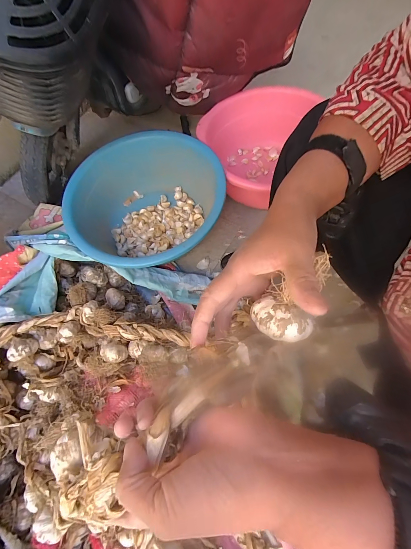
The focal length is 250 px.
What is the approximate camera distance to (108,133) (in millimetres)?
988

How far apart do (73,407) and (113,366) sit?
10.7cm

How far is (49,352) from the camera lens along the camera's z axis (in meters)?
0.547

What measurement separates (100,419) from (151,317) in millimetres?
241

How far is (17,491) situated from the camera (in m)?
0.472

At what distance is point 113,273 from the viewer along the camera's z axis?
0.653 m

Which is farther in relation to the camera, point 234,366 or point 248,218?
point 248,218

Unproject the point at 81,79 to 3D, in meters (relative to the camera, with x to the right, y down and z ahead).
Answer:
(-0.226, -0.354, 0.449)

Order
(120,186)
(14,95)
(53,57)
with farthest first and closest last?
(120,186), (14,95), (53,57)

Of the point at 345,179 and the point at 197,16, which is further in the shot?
the point at 197,16

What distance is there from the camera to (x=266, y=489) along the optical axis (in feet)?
0.475

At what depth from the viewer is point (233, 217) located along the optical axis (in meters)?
0.823

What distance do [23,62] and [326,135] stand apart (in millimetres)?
427

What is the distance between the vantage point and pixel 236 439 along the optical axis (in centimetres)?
16.3

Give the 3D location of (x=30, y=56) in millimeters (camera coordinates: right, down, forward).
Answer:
(-253, -313, 353)

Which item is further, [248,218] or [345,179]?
[248,218]

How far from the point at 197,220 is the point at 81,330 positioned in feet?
1.466

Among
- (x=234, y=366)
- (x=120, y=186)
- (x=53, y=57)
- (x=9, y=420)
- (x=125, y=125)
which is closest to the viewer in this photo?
(x=234, y=366)

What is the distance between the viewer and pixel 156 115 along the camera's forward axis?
953 millimetres

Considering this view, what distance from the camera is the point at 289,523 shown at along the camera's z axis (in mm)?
140

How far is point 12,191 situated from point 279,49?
3.067 ft

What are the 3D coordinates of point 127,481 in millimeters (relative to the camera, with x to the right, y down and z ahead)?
(-48, 126, 151)

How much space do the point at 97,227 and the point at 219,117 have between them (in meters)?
0.513
